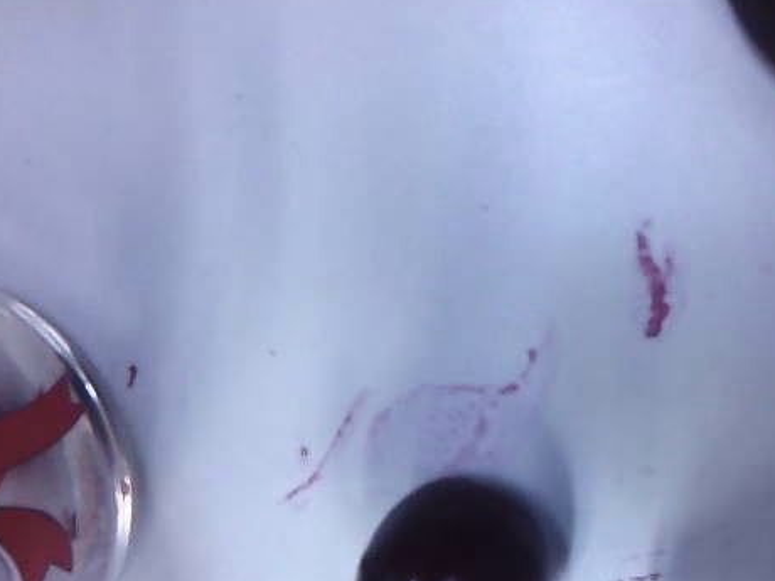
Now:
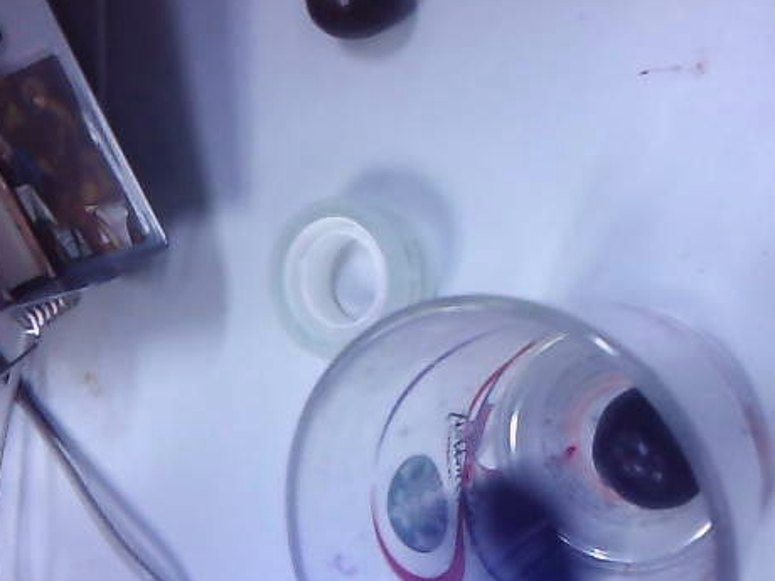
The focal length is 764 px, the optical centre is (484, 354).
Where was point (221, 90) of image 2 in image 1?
out of view
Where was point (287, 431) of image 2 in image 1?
out of view
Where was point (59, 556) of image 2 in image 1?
out of view
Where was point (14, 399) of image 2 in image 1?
out of view
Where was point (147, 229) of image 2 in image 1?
out of view
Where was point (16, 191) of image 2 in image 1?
out of view
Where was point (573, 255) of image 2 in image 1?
out of view
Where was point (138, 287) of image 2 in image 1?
out of view
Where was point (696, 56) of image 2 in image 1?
out of view
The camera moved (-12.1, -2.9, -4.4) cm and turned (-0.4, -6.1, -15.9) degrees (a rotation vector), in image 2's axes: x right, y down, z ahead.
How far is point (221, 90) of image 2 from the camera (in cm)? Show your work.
Match in image 1: out of view, so can't triangulate
Depth by eye: about 25.8 cm
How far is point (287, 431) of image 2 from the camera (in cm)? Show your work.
Match in image 1: out of view, so can't triangulate
Depth by eye: about 25.7 cm
